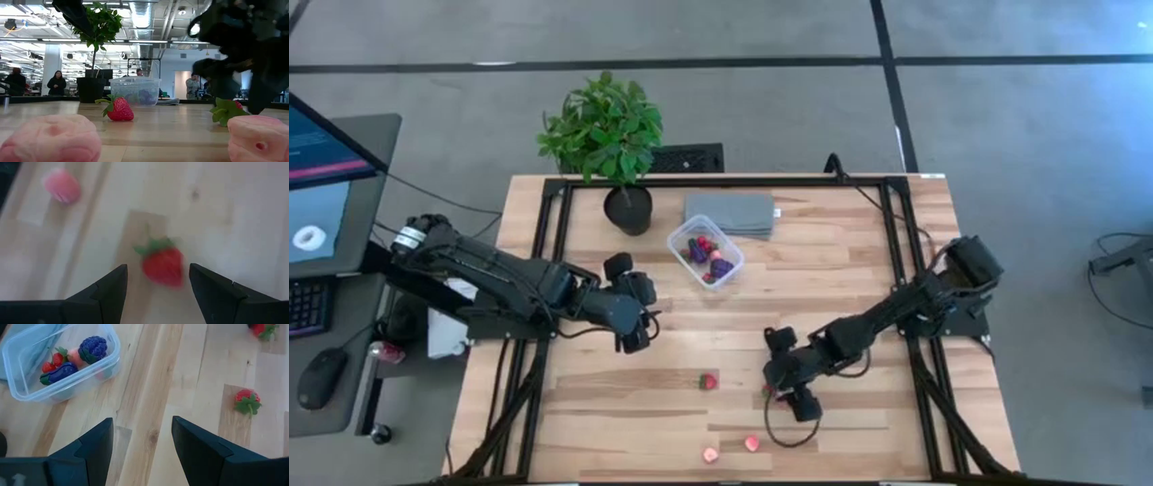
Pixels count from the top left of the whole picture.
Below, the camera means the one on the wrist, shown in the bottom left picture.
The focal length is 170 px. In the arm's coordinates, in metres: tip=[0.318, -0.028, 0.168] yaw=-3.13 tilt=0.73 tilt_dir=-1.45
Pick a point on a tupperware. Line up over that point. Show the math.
Tupperware: at (19, 388)
Going straight down, the gripper lands at: (143, 446)
Offset right in the picture ~ -0.182 m
Offset up in the picture ~ 0.079 m
Picture right, in the arm's axes = (cos(yaw), sin(yaw)) = (cos(-3.13), sin(-3.13)) = (-1.000, -0.012)
Picture up, in the arm's axes = (-sin(yaw), cos(yaw)) = (0.012, -1.000)
Move = offset right * picture right + offset up * picture up = -0.182 * (-1.000, -0.012) + 0.079 * (0.012, -1.000) = (0.183, -0.077) m
Target = tip + move = (0.318, -0.028) + (0.183, -0.077) = (0.501, -0.105) m
Length of the move = sqrt(0.183**2 + (-0.077)**2) = 0.199 m
Already lined up (within 0.02 m)? 0.199 >= 0.02, so no
